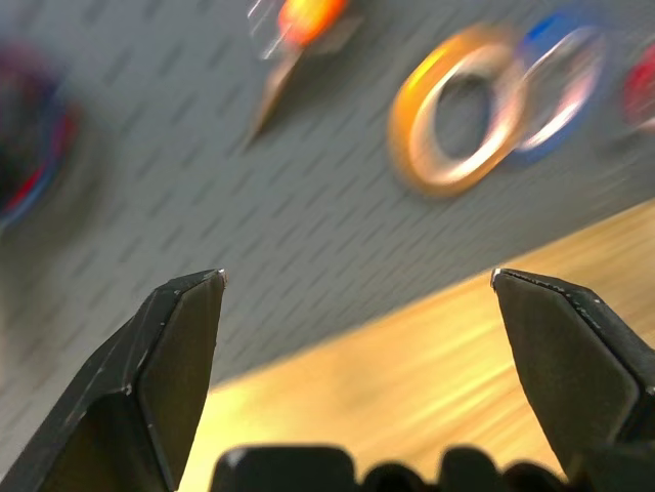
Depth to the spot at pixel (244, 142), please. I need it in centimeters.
22.7
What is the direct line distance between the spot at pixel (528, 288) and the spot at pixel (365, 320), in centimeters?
27.5
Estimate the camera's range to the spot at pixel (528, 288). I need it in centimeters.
9.3
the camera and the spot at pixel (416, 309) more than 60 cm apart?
No
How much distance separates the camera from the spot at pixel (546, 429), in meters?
0.085
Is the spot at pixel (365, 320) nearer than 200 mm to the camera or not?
No
